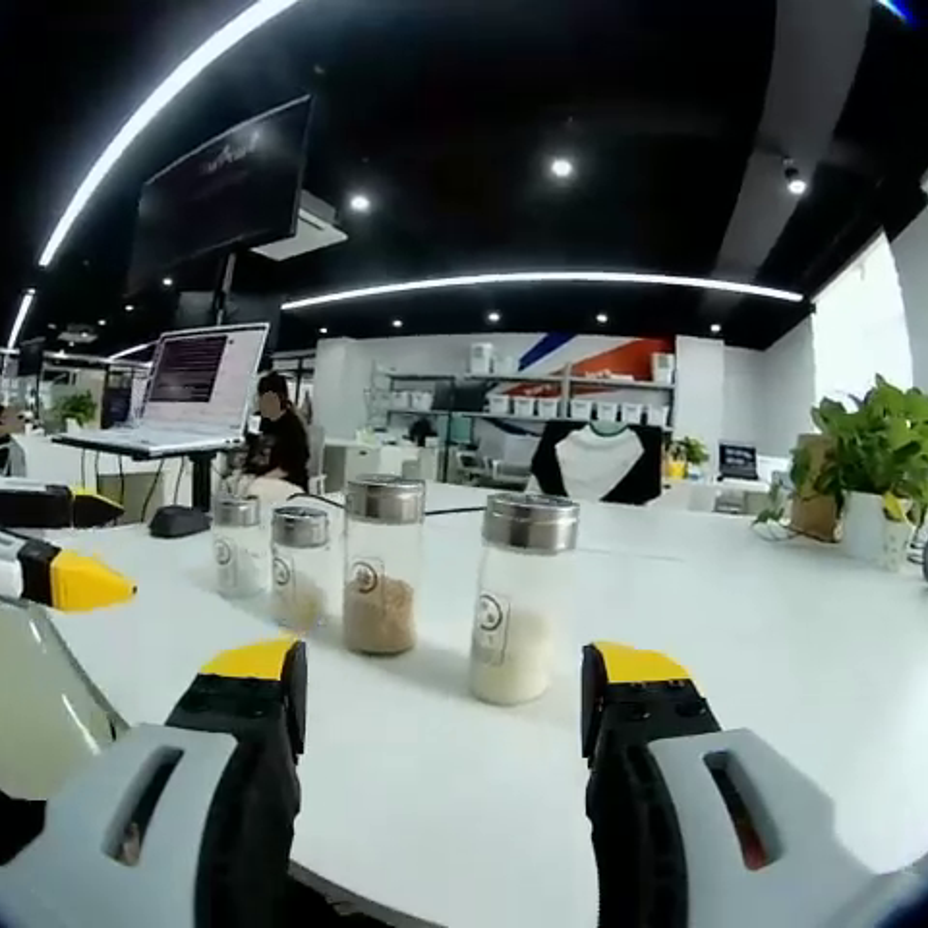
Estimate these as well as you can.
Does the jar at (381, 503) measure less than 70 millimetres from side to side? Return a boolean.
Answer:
True
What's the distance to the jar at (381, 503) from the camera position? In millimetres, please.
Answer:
254
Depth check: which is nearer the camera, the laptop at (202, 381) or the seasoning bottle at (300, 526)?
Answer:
seasoning bottle
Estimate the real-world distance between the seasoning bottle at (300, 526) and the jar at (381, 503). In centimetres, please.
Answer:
7.6
